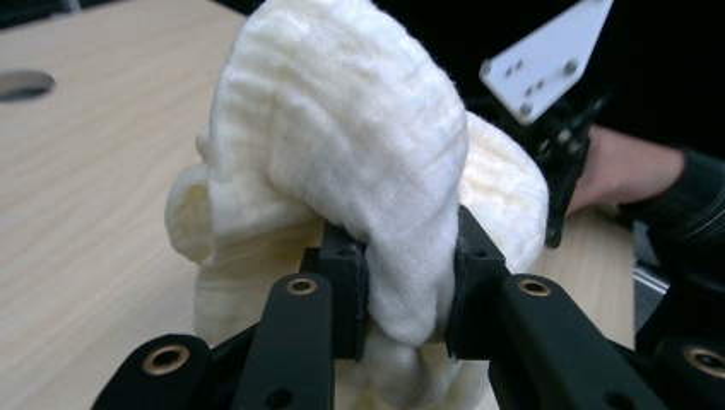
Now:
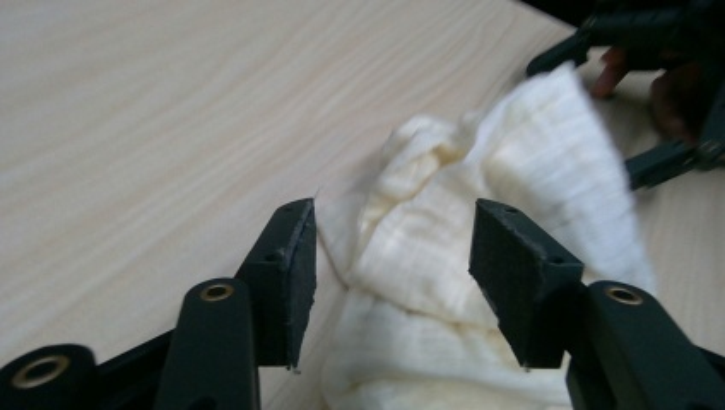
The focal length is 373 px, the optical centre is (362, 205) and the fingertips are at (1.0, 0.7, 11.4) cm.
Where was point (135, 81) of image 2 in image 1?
[64, 201]
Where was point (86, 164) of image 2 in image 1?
[18, 286]
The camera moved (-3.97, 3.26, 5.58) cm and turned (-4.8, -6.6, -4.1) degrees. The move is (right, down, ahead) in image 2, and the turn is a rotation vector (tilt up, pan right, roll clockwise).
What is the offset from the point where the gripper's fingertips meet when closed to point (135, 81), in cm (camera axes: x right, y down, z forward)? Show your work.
In image 1: (64, 201)
Lens distortion: small
Corrected for the turn = (64, 201) rotated by (4.8, 6.6, 4.1) degrees = (129, 153)
Disparity in y = 153 − 81 = 72 px
Pixels from centre = 153 − 205 = -52 px
Depth = (focal length × move down − pixels from centre × move ahead) / disparity = (373 × 3.26 − (-52) × 5.58) / 72 = (1215.98 − (-290.16)) / 72 = 1506.14 / 72 = 20.9 cm
Right of the camera ≈ -12.8 cm
Down from the camera ≈ -7.1 cm
Offset = (right, down, depth) − fingertips = (-12.8, -7.1, 20.9) − (1.0, 0.7, 11.4) = (-13.8, -7.8, 9.5) cm
Would the fingertips close on that exact spot? no
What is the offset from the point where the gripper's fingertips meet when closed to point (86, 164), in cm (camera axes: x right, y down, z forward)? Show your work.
In image 1: (18, 286)
Lens distortion: small
Corrected for the turn = (18, 286) rotated by (4.8, 6.6, 4.1) degrees = (90, 227)
Disparity in y = 227 − 164 = 63 px
Pixels from centre = 227 − 205 = 22 px
Depth = (focal length × move down − pixels from centre × move ahead) / disparity = (373 × 3.26 − 22 × 5.58) / 63 = (1215.98 − 122.76) / 63 = 1093.22 / 63 = 17.4 cm
Right of the camera ≈ -13.0 cm
Down from the camera ≈ -1.9 cm
Offset = (right, down, depth) − fingertips = (-13.0, -1.9, 17.4) − (1.0, 0.7, 11.4) = (-14.0, -2.6, 6.0) cm
Would the fingertips close on that exact spot? no
